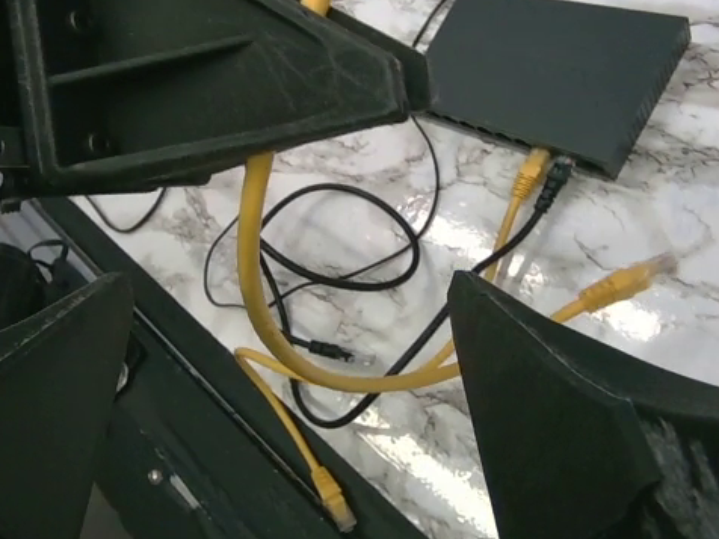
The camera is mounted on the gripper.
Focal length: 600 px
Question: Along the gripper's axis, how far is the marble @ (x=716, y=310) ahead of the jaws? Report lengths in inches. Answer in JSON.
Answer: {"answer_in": 2.8}

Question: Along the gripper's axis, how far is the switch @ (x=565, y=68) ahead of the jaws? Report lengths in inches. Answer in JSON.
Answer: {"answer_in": 8.8}

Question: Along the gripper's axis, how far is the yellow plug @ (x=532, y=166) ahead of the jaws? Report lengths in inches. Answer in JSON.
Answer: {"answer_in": 6.9}

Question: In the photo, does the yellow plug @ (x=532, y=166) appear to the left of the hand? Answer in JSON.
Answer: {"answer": false}

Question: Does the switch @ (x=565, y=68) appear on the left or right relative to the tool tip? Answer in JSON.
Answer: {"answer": "right"}

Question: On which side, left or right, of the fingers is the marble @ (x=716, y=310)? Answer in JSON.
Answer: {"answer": "right"}

